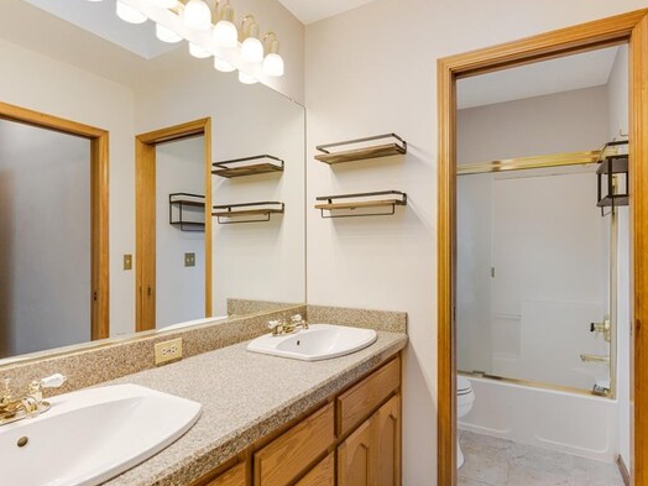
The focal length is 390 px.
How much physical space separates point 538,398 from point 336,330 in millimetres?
1587

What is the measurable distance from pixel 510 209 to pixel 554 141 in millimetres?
615

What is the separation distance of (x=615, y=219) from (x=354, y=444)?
2.37 m

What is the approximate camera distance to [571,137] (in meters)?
3.12

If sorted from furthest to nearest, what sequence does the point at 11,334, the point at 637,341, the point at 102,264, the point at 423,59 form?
1. the point at 423,59
2. the point at 637,341
3. the point at 102,264
4. the point at 11,334

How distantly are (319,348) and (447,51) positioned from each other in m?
1.53

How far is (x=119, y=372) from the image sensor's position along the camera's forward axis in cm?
121

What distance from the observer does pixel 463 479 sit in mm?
2180

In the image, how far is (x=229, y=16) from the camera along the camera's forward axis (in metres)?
1.67

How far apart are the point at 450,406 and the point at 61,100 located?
6.41ft

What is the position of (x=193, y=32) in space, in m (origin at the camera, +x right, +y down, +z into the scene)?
(-0.53, -0.84, 1.55)

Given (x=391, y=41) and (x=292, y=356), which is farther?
(x=391, y=41)

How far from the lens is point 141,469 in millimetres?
699

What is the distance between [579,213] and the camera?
3164mm

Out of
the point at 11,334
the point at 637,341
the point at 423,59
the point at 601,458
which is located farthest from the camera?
the point at 601,458

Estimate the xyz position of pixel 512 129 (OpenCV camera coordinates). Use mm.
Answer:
(1574, -952, 3334)

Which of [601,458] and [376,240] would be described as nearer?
[376,240]

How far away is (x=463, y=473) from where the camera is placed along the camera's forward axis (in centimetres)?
225

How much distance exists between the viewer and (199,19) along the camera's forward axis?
57.9 inches

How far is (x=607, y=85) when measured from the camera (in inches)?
118

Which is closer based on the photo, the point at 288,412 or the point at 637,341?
the point at 288,412

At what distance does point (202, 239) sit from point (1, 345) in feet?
2.71

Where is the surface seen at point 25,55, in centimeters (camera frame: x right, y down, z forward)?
(-83, -52, 104)
